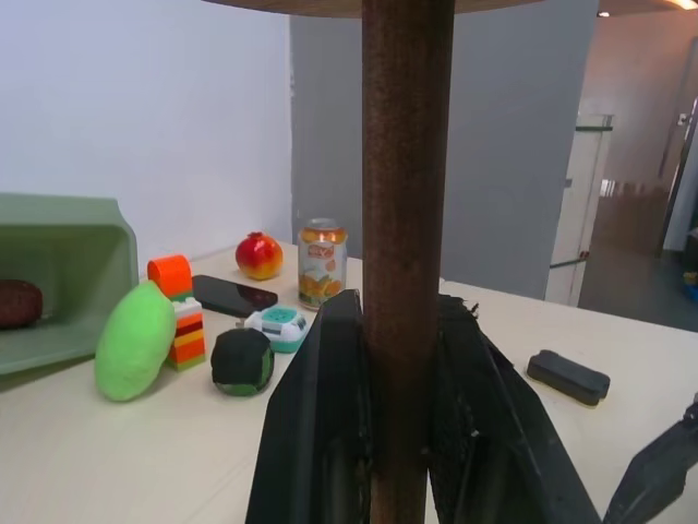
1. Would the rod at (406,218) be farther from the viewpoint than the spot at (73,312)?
No
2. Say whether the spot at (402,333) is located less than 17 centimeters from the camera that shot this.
Yes
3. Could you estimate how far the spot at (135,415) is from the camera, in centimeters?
36.2 centimeters
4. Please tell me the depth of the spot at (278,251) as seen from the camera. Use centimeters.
66.9 centimeters
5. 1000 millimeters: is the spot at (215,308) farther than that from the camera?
No
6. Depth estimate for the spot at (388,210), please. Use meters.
0.065 meters
